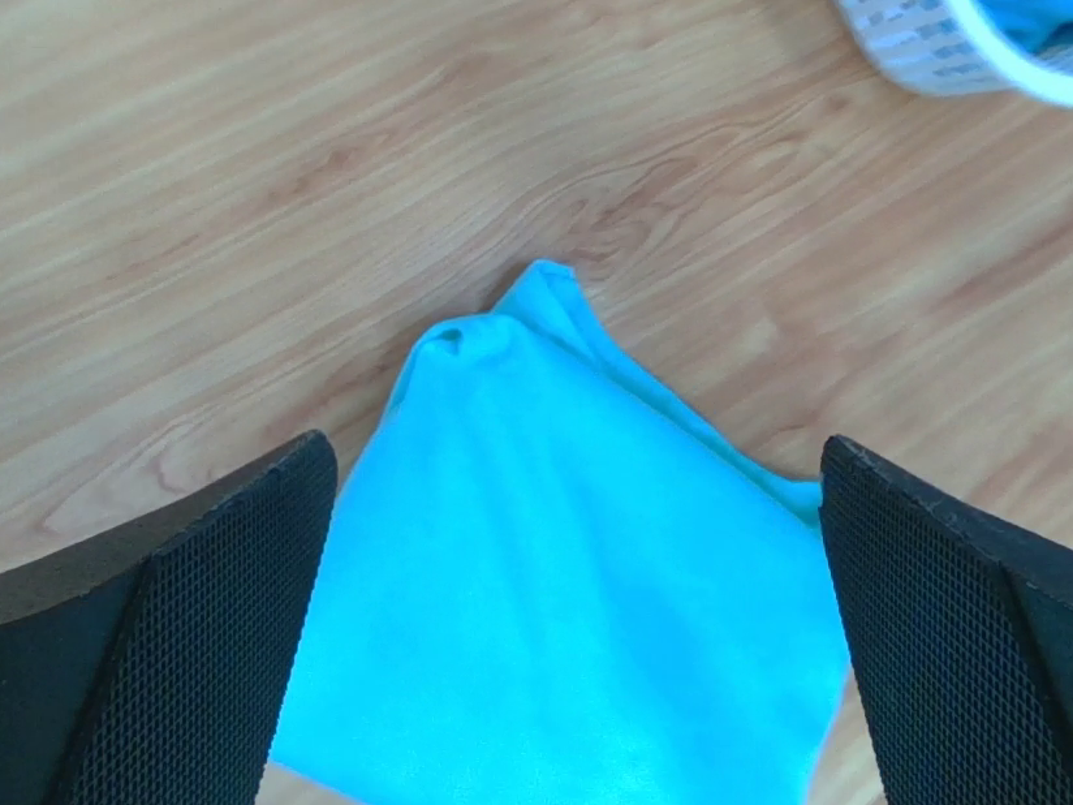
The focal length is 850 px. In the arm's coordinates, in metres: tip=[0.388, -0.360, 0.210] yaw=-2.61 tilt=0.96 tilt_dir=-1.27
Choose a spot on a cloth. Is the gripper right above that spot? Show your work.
Cloth: pixel (571, 651)
Spot straight below the gripper: (434, 421)
Offset right in the image ≈ 0.054 m
Offset up in the image ≈ -0.088 m
Image right, in the arm's axes = (cos(yaw), sin(yaw)) = (cos(-2.61), sin(-2.61)) = (-0.862, -0.507)
Image up, in the arm's axes = (-sin(yaw), cos(yaw)) = (0.507, -0.862)
Move = offset right × image right + offset up × image up = 0.054 × (-0.862, -0.507) + (-0.088) × (0.507, -0.862) = (-0.091, 0.048) m
New position = tip + move = (0.388, -0.360) + (-0.091, 0.048) = (0.297, -0.312) m
Distance to move = √((-0.091)² + 0.048²) = 0.103 m
Lined up (within 0.02 m)? 0.103 ≥ 0.02, so no
